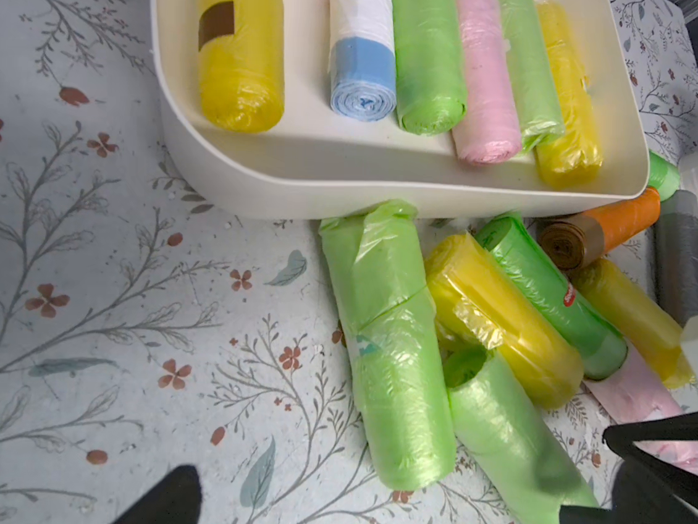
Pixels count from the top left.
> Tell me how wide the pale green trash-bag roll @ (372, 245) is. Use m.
approximately 0.049 metres
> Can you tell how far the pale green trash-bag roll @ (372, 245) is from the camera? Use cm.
approximately 23.5 centimetres
